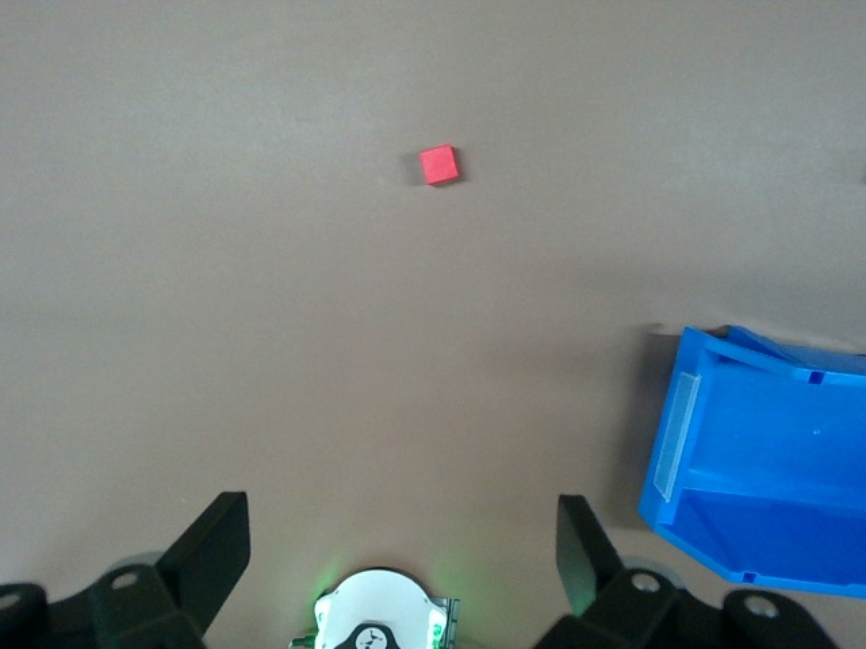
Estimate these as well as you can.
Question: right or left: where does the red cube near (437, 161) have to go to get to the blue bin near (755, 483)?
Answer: right

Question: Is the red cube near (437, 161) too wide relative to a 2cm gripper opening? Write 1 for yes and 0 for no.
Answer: 1

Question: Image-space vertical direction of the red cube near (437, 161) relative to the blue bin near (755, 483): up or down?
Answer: up

